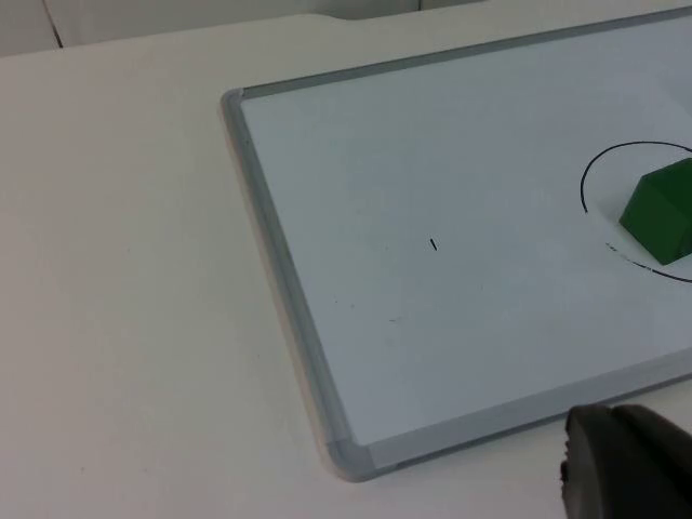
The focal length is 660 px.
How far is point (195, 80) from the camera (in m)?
0.647
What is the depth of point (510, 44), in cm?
68.1
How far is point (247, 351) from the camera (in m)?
0.447
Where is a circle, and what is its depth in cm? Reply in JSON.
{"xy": [589, 178], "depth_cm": 55.2}
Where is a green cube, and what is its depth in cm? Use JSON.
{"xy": [662, 211], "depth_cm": 47.6}
